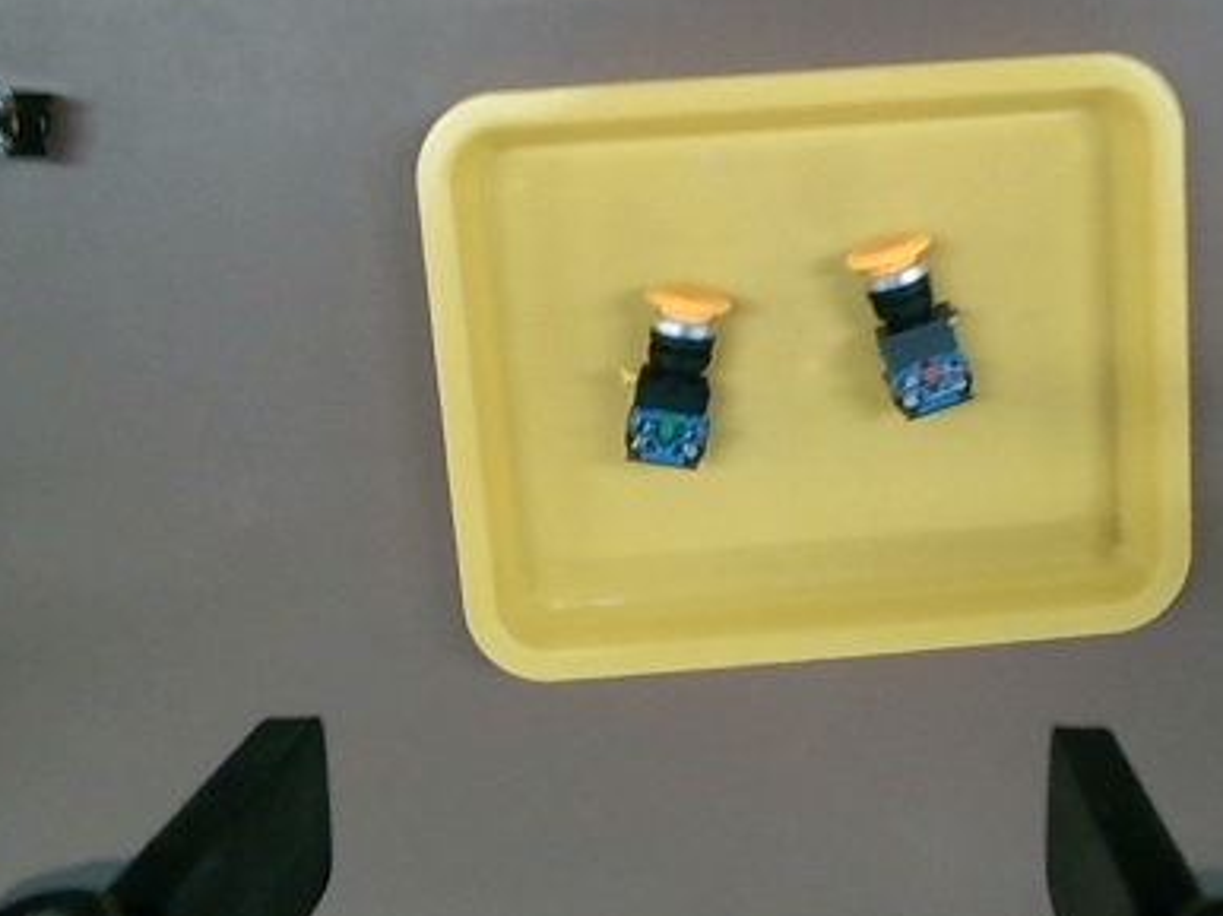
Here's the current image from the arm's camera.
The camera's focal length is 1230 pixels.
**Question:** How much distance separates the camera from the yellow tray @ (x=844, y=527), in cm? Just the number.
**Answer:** 57.6

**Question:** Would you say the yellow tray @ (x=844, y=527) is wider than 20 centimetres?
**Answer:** yes

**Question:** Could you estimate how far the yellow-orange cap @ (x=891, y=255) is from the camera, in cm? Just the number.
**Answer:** 53.3

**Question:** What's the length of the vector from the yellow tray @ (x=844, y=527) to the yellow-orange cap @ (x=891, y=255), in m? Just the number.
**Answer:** 0.134

